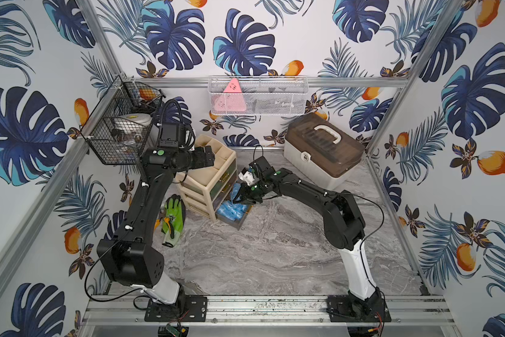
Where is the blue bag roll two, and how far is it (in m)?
(237, 214), 0.941 m
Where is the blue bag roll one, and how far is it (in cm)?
(222, 210), 95.0 cm
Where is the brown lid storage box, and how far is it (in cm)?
(328, 154), 93.6 cm
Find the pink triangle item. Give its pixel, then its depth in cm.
(232, 95), 94.3 cm
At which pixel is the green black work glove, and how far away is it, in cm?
(175, 213), 97.6 cm
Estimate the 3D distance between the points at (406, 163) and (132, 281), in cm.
109.1
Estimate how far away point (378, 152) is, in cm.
120.8
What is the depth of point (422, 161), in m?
0.88
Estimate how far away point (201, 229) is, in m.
0.95
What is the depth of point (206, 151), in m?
0.73
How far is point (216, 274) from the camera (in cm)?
83.6
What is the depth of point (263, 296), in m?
0.79
